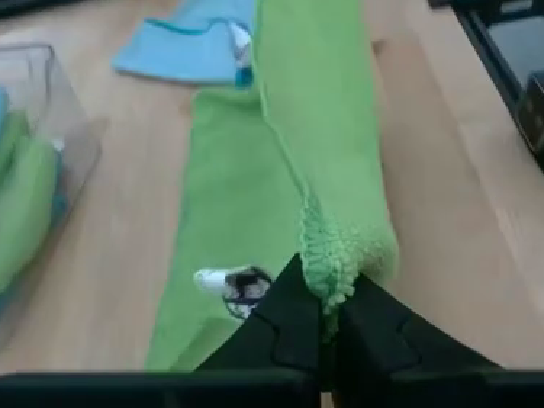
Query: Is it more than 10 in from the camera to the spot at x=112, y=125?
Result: yes
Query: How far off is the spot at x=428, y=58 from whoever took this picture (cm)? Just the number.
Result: 45
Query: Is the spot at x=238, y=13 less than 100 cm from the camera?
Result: yes
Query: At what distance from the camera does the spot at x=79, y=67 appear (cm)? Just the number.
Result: 57
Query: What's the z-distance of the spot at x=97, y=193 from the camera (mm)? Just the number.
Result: 430
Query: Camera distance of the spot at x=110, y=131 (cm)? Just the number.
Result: 48
